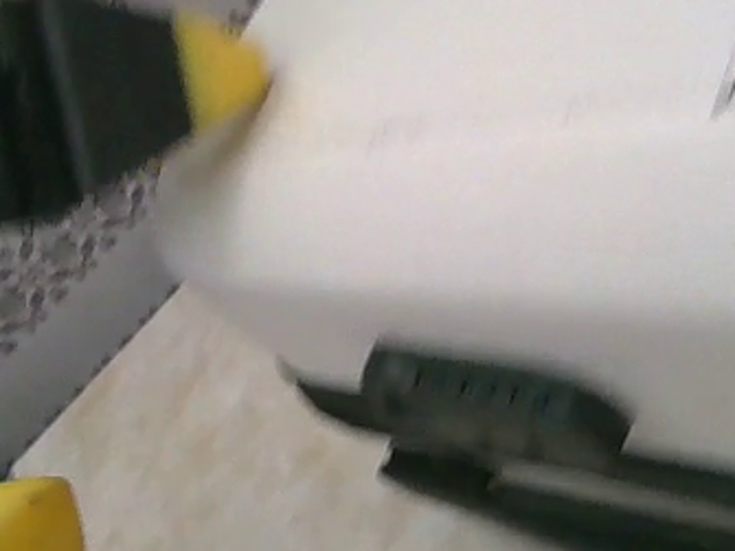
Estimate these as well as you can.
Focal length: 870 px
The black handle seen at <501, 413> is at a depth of 21.1 cm.
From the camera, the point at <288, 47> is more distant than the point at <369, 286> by 6.2 cm.
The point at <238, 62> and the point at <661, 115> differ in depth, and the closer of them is the point at <661, 115>.
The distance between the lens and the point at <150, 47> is 23.9 cm.
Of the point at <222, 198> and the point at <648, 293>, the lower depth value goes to the point at <648, 293>.
